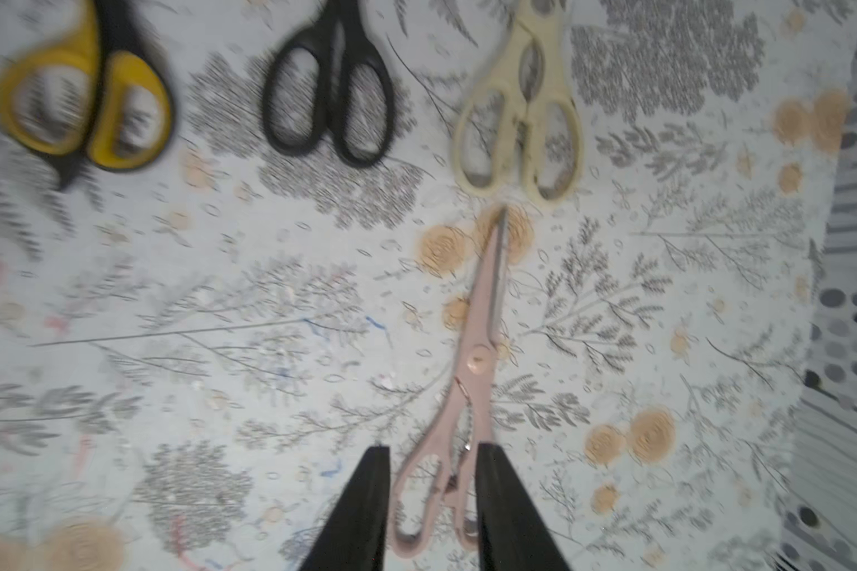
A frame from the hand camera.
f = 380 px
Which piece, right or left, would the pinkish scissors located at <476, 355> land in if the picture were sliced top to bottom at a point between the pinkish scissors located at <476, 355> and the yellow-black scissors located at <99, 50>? right
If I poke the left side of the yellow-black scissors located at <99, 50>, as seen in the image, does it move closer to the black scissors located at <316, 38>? yes
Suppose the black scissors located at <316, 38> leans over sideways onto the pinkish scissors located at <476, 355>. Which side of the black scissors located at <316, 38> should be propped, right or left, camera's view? right
